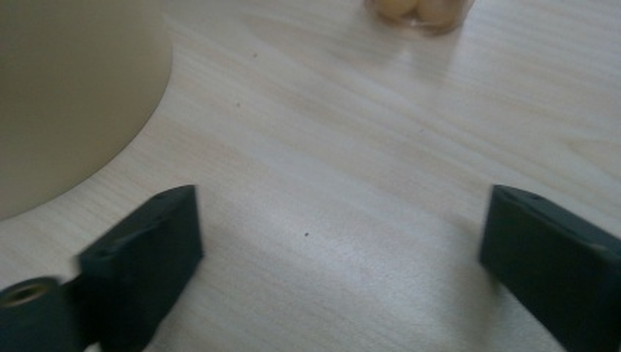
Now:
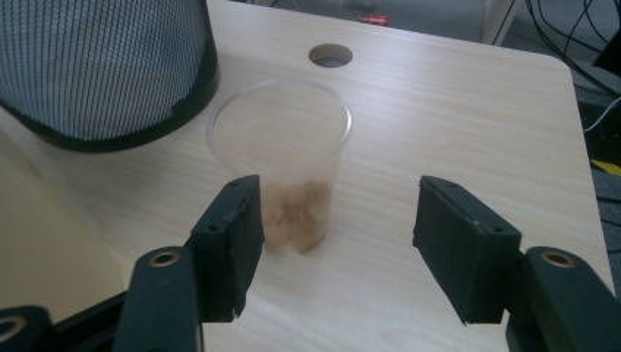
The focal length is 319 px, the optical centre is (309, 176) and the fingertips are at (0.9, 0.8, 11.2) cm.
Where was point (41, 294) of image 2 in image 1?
out of view
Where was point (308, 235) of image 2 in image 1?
[448, 9]
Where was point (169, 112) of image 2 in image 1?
out of view
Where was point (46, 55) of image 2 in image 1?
out of view
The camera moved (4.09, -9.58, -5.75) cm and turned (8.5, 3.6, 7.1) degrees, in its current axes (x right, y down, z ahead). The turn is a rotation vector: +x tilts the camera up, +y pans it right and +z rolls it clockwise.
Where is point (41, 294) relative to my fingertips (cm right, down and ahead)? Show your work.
Same point in image 1: out of view, so can't triangulate
Depth by eye ≈ 13.8 cm
Right of the camera = (x - centre x) × depth / focal length = (41 - 309) × 13.8 / 319 = -11.6 cm
Down from the camera = (y - centre y) × depth / focal length = (294 - 176) × 13.8 / 319 = 5.1 cm
Offset = (right, down, depth) - fingertips = (-11.6, 5.1, 13.8) - (0.9, 0.8, 11.2) = (-12.5, 4.3, 2.6) cm
Between the fingers? no
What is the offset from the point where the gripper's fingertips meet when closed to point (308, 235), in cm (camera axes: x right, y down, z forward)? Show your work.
Same point in image 1: (448, 9)
Lens distortion: small
With the camera's turn undone = (448, 9) rotated by (-8.5, -3.6, -7.1) degrees = (400, 55)
Parallax in y = 55 - 235 = -180 px
Pixels from centre = 55 - 176 = -121 px
Depth = (focal length × move down - pixels from centre × move ahead) / parallax = (319 × (-9.58) - (-121) × (-5.75)) / (-180) = (-3056.02 - 695.75) / (-180) = -3751.77 / (-180) = 20.8 cm
Right of the camera = (x - centre x) × depth / focal length = (308 - 309) × 20.8 / 319 = -0.1 cm
Down from the camera = (y - centre y) × depth / focal length = (235 - 176) × 20.8 / 319 = 3.8 cm
Offset = (right, down, depth) - fingertips = (-0.1, 3.8, 20.8) - (0.9, 0.8, 11.2) = (-1.0, 3.0, 9.6) cm
Between the fingers? no
